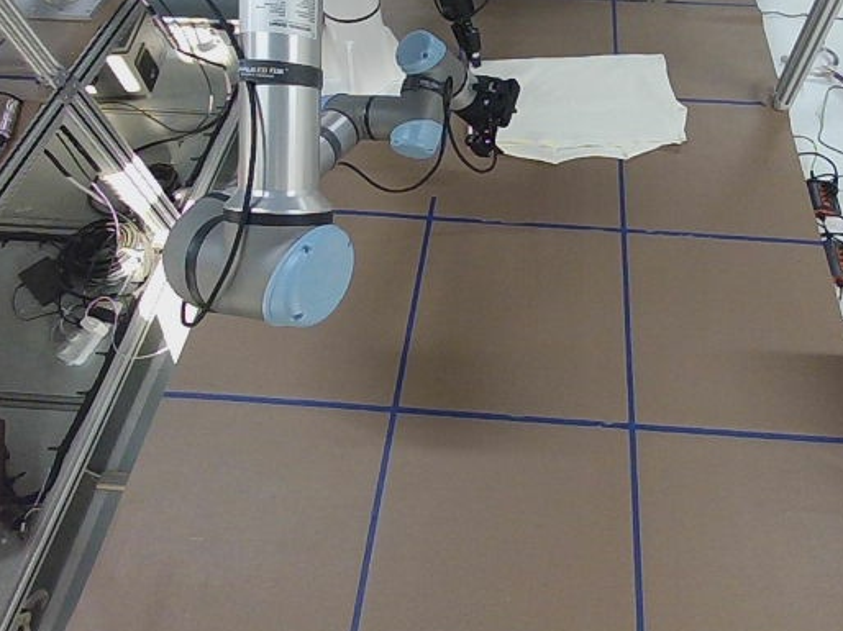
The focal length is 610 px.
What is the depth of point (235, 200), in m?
0.648
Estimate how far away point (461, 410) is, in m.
1.020
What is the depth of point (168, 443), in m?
0.985
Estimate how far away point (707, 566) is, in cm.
88.7
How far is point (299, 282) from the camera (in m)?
0.630
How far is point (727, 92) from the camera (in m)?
1.471
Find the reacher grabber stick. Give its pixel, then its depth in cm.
(822, 69), 166.1 cm
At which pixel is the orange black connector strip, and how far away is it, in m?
(842, 249), 1.273 m
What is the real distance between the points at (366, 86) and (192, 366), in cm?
71.0
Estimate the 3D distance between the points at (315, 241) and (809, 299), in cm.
92.5
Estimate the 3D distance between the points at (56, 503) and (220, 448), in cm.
102.4
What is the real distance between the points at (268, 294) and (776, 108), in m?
1.235
